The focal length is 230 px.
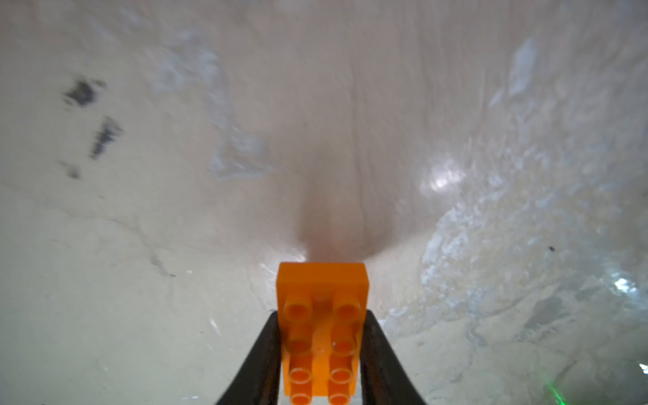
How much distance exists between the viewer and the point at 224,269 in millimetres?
126

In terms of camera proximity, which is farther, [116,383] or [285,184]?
[116,383]

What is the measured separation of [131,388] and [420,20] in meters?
0.286

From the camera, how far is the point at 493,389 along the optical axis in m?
0.139

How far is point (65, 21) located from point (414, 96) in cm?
13.8

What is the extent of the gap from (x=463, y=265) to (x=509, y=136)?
0.057 m

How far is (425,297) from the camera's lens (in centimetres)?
11.9

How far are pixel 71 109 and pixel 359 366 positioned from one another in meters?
0.158

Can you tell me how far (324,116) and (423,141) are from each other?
4.1 centimetres

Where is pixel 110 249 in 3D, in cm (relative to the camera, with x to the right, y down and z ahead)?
(-11.8, 2.6, 12.8)

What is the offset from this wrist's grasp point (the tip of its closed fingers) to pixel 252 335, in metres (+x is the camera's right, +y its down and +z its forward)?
(-0.041, 0.029, 0.049)

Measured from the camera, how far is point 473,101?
3.36 inches

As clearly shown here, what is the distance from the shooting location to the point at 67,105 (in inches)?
3.96

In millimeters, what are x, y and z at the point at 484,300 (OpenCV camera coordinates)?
(84, 48, 117)

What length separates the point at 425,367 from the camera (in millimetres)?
137

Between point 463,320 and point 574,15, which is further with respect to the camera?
point 463,320

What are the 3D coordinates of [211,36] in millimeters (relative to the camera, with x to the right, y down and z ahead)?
(-41, -58, 86)

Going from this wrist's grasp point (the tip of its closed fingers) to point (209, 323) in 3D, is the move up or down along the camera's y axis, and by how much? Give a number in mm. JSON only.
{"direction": "down", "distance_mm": 22}

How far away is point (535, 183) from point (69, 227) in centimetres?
23.0

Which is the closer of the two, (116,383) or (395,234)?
(395,234)

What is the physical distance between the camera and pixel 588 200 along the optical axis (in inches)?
3.73

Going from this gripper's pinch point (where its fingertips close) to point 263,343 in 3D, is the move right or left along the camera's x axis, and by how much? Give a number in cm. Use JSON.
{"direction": "left", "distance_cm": 1.8}

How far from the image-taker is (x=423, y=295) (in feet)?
0.391

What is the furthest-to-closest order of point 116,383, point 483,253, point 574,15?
point 116,383
point 483,253
point 574,15

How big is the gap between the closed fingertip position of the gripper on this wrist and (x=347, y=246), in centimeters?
3.7

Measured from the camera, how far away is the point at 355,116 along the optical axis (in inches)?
3.56

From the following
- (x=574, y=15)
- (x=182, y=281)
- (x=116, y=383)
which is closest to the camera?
(x=574, y=15)
